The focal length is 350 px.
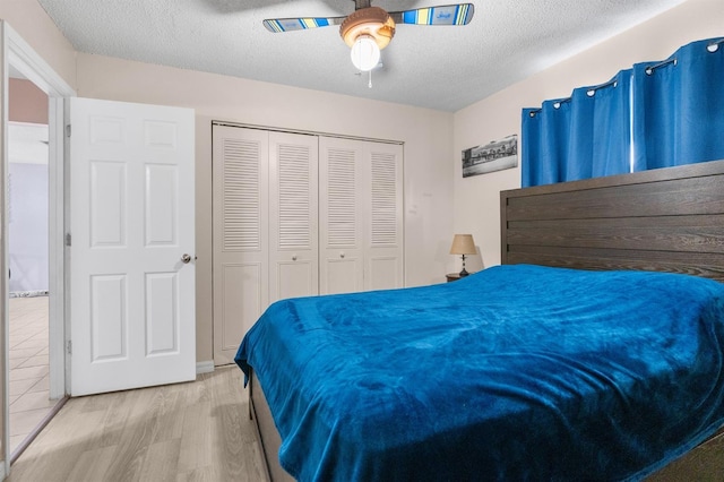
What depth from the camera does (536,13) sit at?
7.14ft

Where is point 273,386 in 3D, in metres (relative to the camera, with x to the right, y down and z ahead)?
(-0.35, 0.57, 1.38)

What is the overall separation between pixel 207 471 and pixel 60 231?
1.96 m

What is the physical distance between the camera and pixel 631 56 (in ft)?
7.58

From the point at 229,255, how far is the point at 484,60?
2.66 meters

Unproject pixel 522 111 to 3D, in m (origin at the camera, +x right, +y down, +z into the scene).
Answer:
(1.36, -1.10, 2.99)

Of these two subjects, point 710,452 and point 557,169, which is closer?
point 710,452

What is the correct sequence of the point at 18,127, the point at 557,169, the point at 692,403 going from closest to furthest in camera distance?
the point at 692,403 < the point at 557,169 < the point at 18,127

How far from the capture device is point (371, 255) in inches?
144

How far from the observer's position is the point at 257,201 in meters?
3.20

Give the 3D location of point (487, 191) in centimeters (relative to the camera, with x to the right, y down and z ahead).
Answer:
(125, -49, 353)

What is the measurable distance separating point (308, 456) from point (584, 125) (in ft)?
8.81

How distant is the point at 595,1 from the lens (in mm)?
2074

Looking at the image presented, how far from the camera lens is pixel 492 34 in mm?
2404

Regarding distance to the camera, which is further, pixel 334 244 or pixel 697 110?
pixel 334 244

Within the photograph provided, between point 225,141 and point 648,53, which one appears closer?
point 648,53

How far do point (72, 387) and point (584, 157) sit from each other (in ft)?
12.9

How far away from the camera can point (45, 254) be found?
19.5 feet

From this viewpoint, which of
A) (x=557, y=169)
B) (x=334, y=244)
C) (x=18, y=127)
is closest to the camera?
(x=557, y=169)

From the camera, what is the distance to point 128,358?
256 centimetres

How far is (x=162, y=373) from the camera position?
2.65 metres

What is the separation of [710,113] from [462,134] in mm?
2221

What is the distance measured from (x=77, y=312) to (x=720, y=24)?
429cm
